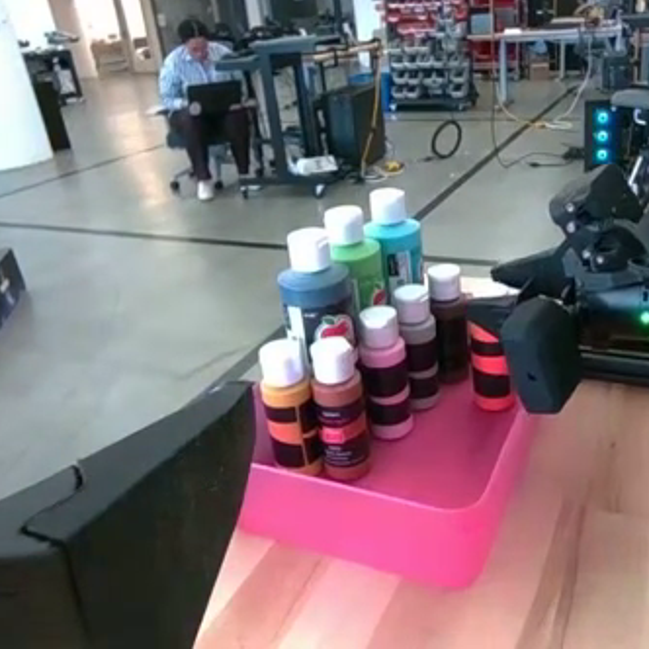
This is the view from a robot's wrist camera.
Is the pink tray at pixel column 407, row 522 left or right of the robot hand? Left
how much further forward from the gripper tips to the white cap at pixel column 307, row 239 31.2 cm
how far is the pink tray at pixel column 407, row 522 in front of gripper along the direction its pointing 17.8 cm
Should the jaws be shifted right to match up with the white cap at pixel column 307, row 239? No
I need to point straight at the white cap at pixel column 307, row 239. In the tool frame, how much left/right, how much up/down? Left: 7.9 cm and down: 4.8 cm
